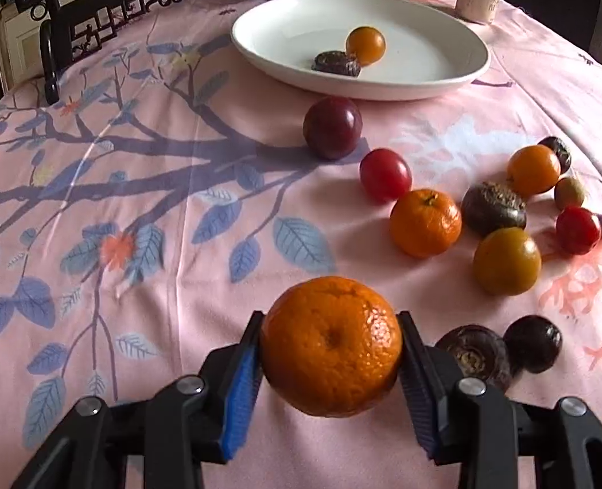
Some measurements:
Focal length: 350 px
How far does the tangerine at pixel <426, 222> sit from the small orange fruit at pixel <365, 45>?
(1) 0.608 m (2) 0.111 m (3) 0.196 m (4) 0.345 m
3
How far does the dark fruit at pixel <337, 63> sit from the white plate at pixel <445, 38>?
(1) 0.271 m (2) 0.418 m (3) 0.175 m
3
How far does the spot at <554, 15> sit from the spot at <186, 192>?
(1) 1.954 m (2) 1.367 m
1
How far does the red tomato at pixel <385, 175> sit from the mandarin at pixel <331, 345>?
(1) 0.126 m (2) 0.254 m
1
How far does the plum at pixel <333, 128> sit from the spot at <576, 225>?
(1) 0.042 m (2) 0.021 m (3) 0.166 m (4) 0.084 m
3
